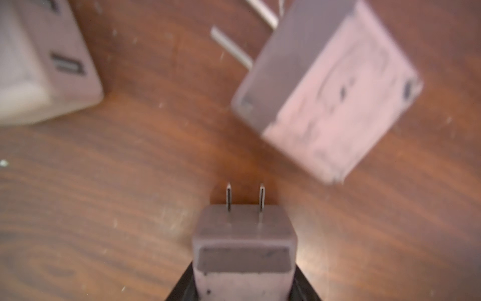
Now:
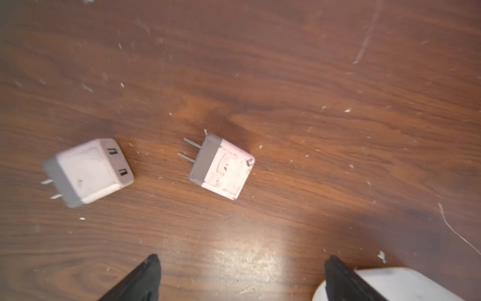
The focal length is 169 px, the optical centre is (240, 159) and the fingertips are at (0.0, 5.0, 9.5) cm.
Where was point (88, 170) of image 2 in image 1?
out of view
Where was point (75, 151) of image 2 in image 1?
out of view
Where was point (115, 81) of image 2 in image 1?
out of view
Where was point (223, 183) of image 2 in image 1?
[324, 136]
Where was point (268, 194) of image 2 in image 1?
[373, 182]
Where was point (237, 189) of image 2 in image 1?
[351, 158]
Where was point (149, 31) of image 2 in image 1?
out of view
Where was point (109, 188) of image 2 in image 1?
[15, 92]
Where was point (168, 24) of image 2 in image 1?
out of view
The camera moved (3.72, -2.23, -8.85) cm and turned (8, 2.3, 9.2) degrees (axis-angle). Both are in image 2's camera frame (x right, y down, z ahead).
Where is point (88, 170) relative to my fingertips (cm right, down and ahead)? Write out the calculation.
In image 1: out of view, so can't triangulate
Depth by eye ≈ 13.4 cm
Right of the camera = (x - centre x) × depth / focal length = (88 - 240) × 13.4 / 169 = -12.1 cm
Down from the camera = (y - centre y) × depth / focal length = (170 - 159) × 13.4 / 169 = 0.9 cm
Offset = (right, down, depth) - fingertips = (-12.1, 0.9, 13.4) - (0.0, 5.0, 9.5) = (-12.1, -4.1, 3.9) cm
Between the fingers? no
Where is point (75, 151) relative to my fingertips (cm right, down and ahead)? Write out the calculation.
In image 1: out of view, so can't triangulate
Depth by eye ≈ 13.2 cm
Right of the camera = (x - centre x) × depth / focal length = (75 - 240) × 13.2 / 169 = -12.9 cm
Down from the camera = (y - centre y) × depth / focal length = (151 - 159) × 13.2 / 169 = -0.6 cm
Offset = (right, down, depth) - fingertips = (-12.9, -0.6, 13.2) - (0.0, 5.0, 9.5) = (-12.9, -5.6, 3.7) cm
Between the fingers? no
